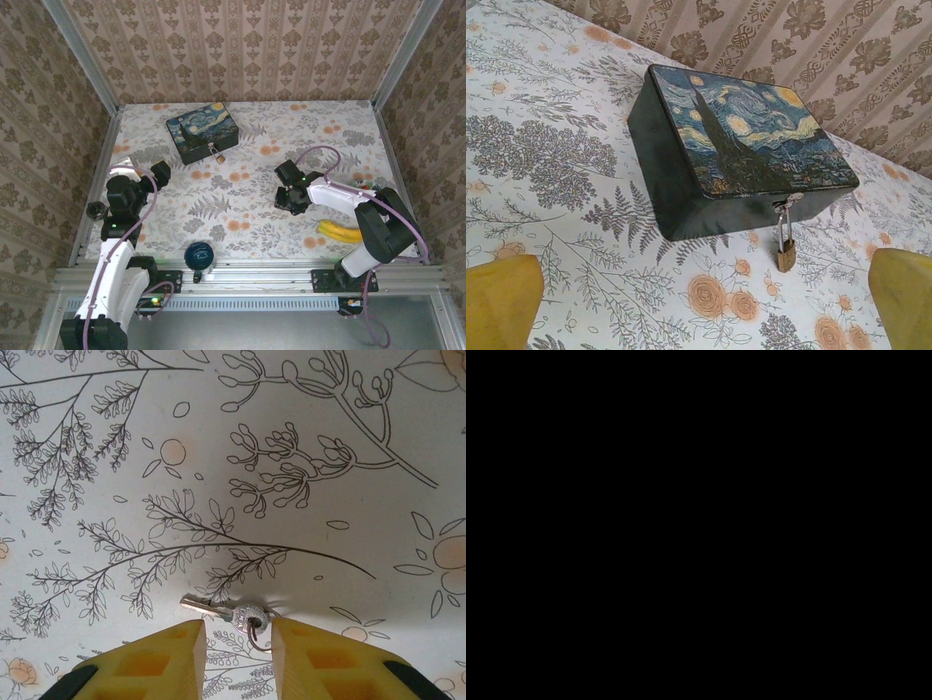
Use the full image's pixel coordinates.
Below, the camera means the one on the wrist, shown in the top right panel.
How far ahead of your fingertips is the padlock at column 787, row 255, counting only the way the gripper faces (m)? That'd be 0.205 metres.
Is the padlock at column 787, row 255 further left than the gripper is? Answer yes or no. No
